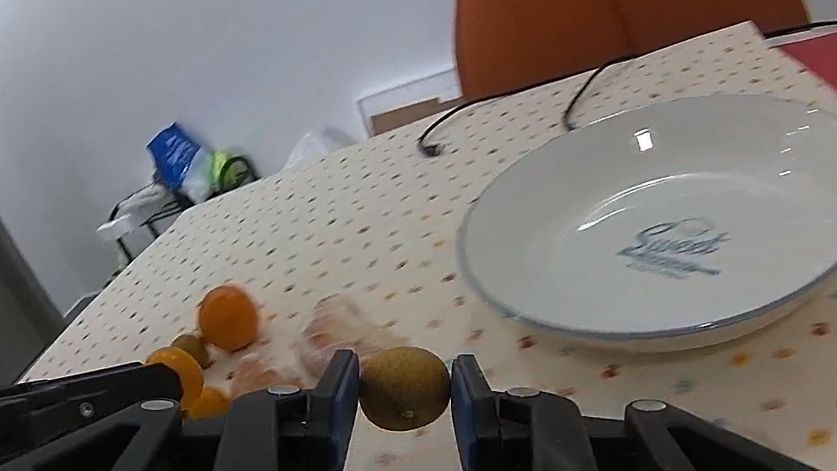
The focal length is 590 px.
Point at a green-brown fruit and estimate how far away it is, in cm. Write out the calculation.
Pixel: (402, 395)
Edge pixels: (404, 346), (404, 430)
Size in the image = 430 - 346 = 84 px
Physical size: about 1.9 cm
Distance = focal length * physical size / size in the image = 590 * 1.9 / 84 = 13.3 cm
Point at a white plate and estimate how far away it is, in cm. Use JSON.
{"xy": [672, 226], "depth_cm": 27.4}
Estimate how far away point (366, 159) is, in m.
0.580
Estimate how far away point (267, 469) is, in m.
0.071
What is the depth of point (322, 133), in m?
1.871
